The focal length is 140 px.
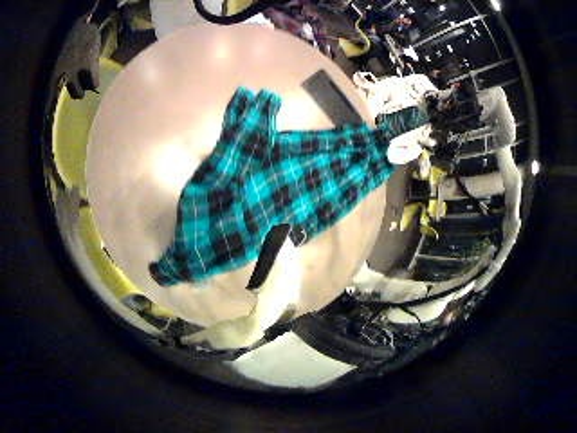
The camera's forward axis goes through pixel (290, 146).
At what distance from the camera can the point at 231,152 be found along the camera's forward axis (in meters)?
0.211

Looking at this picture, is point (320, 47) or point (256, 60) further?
point (320, 47)

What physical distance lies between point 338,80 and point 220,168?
0.445m

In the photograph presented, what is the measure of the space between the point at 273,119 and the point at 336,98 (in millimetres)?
247

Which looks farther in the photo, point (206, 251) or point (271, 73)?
point (271, 73)

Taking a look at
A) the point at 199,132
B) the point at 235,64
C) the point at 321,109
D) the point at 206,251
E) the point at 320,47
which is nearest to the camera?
the point at 206,251

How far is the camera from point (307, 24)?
0.558 meters

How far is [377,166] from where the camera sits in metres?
0.406

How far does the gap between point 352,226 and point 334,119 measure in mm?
319

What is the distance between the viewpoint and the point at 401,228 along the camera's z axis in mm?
1860

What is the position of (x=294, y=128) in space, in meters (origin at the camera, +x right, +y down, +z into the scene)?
(0.010, -0.039, 0.311)

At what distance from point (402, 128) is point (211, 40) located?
0.994 metres

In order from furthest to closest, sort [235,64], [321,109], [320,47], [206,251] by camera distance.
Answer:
[320,47] > [321,109] > [235,64] > [206,251]

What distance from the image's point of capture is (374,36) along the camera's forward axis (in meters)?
1.386

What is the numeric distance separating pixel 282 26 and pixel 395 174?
2.558m

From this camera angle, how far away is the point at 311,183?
0.285 m

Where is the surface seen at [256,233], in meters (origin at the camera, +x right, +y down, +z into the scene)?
(-0.054, 0.139, 0.190)

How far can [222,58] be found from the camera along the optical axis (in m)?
0.257

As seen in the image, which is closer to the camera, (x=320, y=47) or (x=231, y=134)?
(x=231, y=134)

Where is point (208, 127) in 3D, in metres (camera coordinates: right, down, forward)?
(-0.151, -0.035, 0.225)

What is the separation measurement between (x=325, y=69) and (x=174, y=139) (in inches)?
18.09

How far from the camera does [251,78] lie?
28.3 cm

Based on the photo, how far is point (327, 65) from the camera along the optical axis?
0.421m
